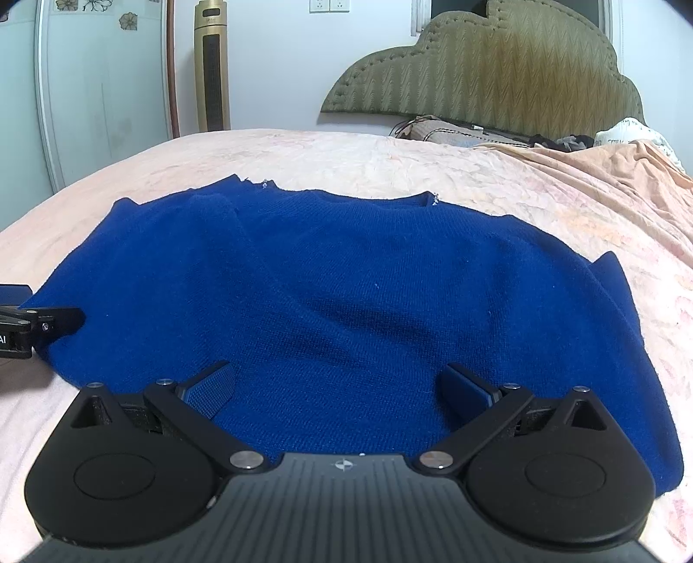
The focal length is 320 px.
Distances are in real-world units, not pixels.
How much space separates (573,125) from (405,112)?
3.024 ft

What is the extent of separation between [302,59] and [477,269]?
4.672 feet

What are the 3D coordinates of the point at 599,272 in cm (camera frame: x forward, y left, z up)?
(19.9, -20.8, 1.4)

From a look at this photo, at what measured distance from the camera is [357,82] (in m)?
1.19

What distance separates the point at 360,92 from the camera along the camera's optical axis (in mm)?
1222

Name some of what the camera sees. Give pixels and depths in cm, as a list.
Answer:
- tall gold tower fan (211,65): 96.1 cm
- headboard (498,74): 109.9 cm
- patterned pillow (455,130): 102.7 cm
- blue knitted sweater (347,282): 18.1 cm
- orange blanket (607,173): 45.2 cm
- bed (355,152): 50.5 cm

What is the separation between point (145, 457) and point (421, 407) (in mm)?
112

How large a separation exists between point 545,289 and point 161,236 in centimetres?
27.4

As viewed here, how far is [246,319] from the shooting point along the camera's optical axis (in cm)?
15.9

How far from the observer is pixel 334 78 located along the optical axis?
1211 millimetres

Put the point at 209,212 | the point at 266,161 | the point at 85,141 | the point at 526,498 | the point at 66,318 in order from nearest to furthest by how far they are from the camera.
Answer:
1. the point at 526,498
2. the point at 66,318
3. the point at 209,212
4. the point at 266,161
5. the point at 85,141

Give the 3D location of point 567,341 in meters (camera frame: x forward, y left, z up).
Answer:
(0.146, -0.125, -0.029)

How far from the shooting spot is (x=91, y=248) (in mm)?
203

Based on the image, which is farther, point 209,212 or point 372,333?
point 209,212

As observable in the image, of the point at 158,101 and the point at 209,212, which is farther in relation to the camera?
the point at 158,101

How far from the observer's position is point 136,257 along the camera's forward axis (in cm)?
19.8

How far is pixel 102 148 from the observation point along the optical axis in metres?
0.85

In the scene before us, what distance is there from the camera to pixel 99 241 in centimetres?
21.1
